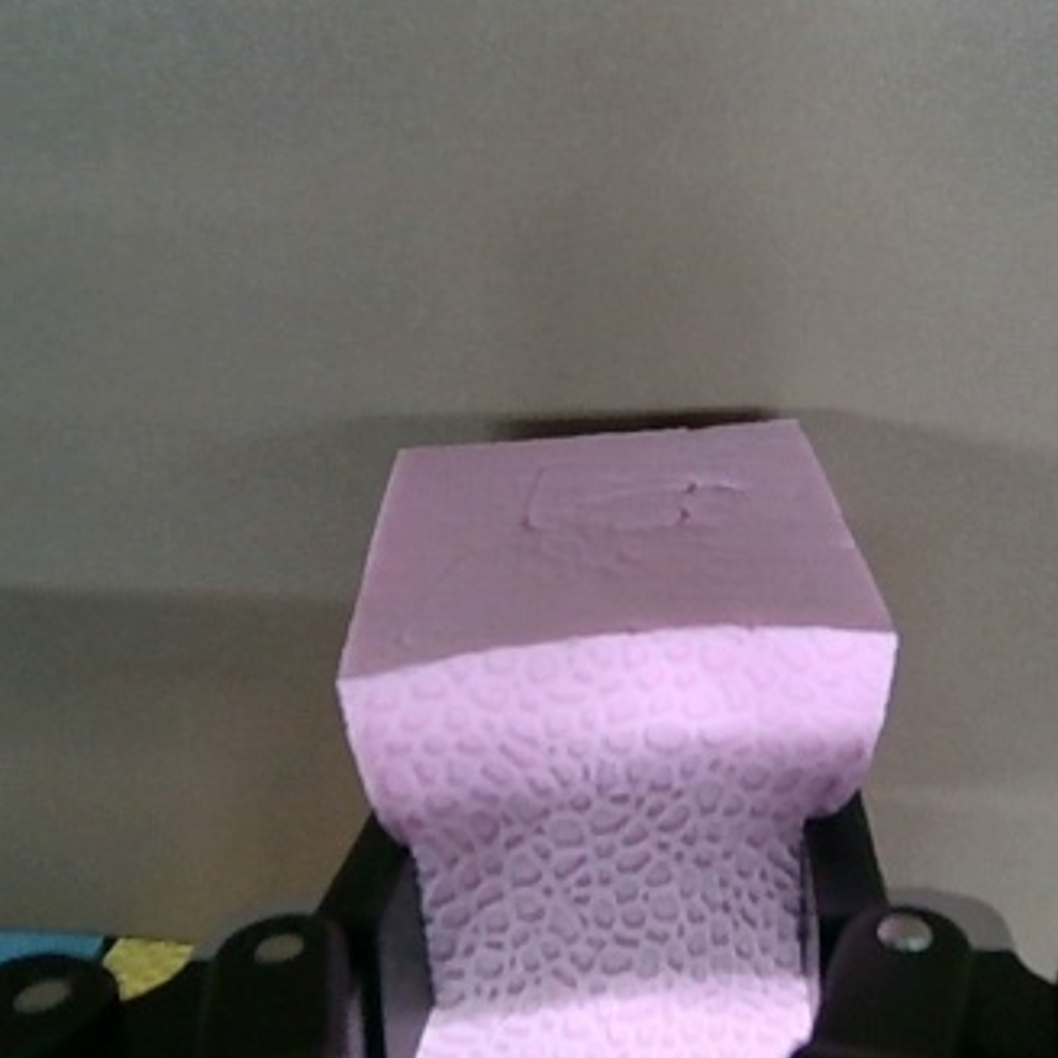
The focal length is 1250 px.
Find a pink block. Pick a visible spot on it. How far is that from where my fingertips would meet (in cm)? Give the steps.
Where the fingertips would meet: pixel (622, 827), depth ≈ 16.4 cm
Pink block: pixel (620, 656), depth ≈ 13.0 cm
Ahead = object depth - fingertip depth = 13.0 - 16.4 = -3.4 cm
Right of the fingertips ≈ 0.2 cm
Down from the fingertips ≈ -3.0 cm
Total distance = √(ahead² + right² + down²) = √((-3.4)² + 0.2² + (-3.0)²) = 4.5 cm
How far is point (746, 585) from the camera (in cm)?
14.0
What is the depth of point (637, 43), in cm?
18.3
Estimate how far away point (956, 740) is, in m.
0.216
